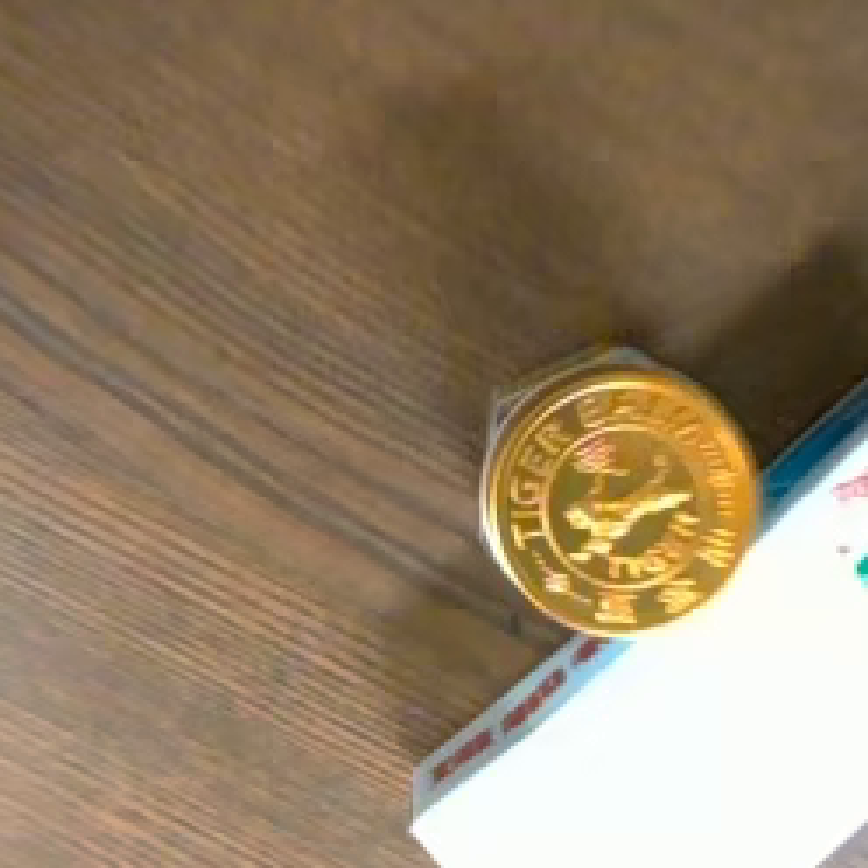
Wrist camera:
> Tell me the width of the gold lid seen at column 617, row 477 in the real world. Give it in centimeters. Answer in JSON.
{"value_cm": 3.9}
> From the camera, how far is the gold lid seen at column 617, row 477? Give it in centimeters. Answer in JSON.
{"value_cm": 16.5}
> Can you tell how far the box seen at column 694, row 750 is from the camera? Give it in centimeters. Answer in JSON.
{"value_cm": 18.8}
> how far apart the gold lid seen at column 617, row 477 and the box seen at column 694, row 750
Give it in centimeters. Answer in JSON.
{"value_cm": 5.6}
